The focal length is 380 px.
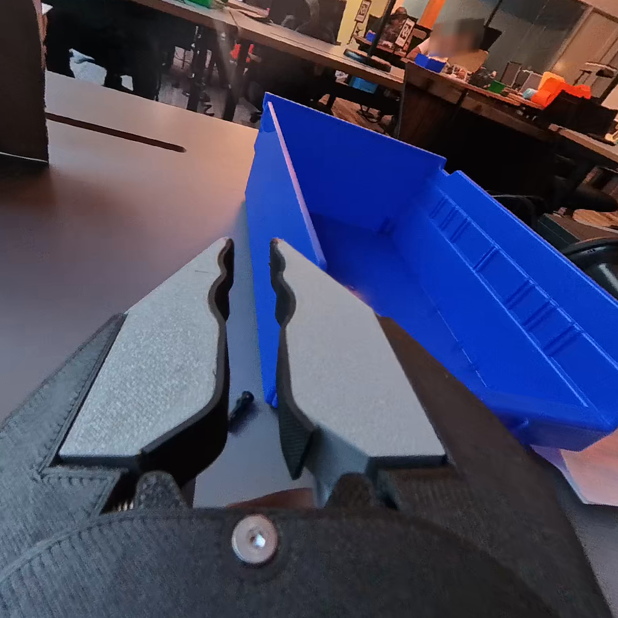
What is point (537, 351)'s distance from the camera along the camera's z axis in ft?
0.96

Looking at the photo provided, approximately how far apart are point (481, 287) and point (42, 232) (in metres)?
0.35

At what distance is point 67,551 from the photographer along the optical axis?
47 millimetres

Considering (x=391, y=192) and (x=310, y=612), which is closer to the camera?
(x=310, y=612)

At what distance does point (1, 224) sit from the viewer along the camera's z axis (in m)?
0.23

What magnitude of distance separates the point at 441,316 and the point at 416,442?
0.32 metres

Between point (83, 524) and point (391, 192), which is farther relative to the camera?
point (391, 192)

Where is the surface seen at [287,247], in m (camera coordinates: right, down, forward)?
(-0.008, -0.021, 0.124)

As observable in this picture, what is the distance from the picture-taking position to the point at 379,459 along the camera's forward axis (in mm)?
69

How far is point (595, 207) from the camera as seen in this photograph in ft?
10.28

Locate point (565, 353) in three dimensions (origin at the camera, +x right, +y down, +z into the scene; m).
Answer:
(0.164, 0.025, 0.281)

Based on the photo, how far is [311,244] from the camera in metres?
0.17

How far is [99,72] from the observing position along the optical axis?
2.03 meters

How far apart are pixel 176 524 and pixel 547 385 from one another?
0.952 ft

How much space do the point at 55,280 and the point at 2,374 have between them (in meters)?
0.07

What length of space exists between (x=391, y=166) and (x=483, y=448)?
15.35 inches

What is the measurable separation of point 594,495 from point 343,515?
27.6 centimetres

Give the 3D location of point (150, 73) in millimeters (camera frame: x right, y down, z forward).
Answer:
(-810, -1209, 1732)

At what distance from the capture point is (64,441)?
0.204 ft

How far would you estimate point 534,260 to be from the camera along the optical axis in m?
0.31
